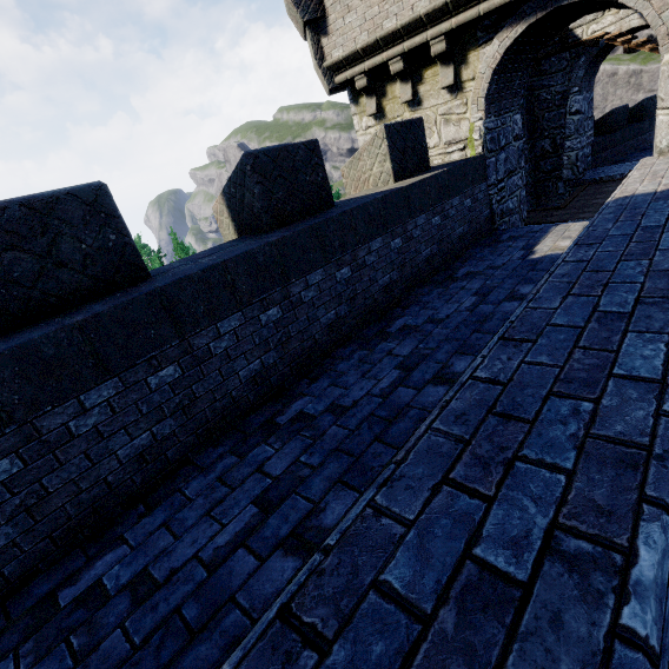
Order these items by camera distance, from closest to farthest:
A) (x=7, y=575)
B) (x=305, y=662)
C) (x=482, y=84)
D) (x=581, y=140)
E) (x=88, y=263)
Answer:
(x=305, y=662) → (x=7, y=575) → (x=88, y=263) → (x=482, y=84) → (x=581, y=140)

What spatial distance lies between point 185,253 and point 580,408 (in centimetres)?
4555

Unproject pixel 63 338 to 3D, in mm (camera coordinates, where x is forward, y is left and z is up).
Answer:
(3010, 2108, -32)

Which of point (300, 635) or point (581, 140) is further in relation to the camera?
point (581, 140)

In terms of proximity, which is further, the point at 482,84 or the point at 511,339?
the point at 482,84

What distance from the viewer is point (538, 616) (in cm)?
101

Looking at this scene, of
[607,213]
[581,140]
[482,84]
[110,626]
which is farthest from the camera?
[581,140]

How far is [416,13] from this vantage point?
720 cm

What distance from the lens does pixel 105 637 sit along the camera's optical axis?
2448mm

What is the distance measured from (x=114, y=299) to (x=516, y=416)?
10.9 feet

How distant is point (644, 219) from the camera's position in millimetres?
3588

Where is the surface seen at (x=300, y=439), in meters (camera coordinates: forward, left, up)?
(3.66, 0.32, -1.02)

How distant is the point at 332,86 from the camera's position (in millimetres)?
9178

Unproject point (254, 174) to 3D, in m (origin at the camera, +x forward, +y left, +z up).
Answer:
(4.77, 0.99, 2.00)

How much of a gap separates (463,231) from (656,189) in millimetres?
3398

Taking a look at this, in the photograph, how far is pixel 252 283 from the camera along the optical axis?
417 cm

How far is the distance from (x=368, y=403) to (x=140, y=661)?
2.52 meters

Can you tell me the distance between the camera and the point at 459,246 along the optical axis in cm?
752

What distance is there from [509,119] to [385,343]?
23.1 feet

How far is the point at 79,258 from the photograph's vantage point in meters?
3.56

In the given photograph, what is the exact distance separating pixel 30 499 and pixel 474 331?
4.63 metres

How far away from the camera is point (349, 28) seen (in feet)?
27.1
